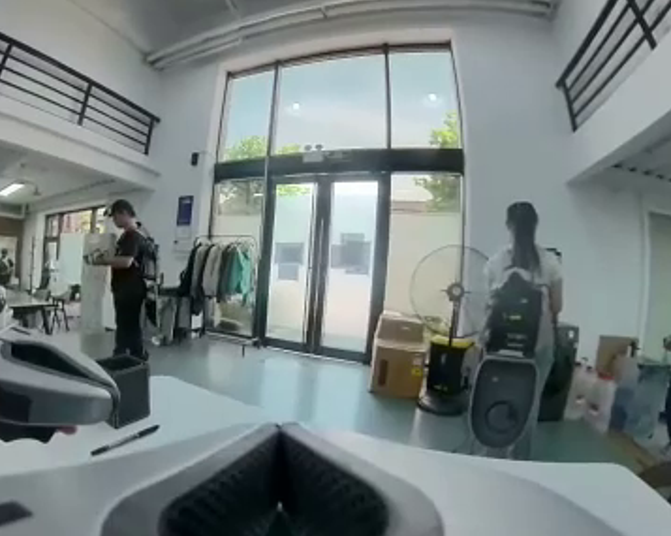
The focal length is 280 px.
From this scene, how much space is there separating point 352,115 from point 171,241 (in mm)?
3466

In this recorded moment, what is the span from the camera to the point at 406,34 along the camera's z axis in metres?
3.651

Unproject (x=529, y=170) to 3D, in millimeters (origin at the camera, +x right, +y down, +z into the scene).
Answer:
(2391, -1185, 3180)

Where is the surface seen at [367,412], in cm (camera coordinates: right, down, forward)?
(32.1, 129.7, 241.1)

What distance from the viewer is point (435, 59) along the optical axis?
3.759 m

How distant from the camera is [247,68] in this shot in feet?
14.364

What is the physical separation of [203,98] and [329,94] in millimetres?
2179

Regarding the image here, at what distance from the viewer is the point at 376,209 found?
12.560 ft

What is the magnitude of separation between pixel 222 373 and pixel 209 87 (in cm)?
465.1

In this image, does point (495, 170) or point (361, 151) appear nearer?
point (495, 170)

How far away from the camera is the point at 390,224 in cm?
378.9

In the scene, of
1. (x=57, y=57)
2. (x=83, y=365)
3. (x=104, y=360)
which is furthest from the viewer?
(x=57, y=57)

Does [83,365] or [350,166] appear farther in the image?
[350,166]

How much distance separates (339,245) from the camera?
12.915ft

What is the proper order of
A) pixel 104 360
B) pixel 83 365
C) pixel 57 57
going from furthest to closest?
pixel 57 57
pixel 104 360
pixel 83 365

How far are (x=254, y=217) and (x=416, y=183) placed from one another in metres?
2.391

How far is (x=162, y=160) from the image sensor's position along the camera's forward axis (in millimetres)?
4275

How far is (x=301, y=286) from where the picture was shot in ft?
13.185

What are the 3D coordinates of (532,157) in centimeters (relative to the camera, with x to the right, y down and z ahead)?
(247.0, -135.7, 317.3)

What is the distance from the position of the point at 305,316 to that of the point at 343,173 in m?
2.088

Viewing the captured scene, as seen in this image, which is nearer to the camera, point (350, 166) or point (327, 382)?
point (327, 382)

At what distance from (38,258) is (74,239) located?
1.274 m

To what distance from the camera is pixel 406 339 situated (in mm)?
3149
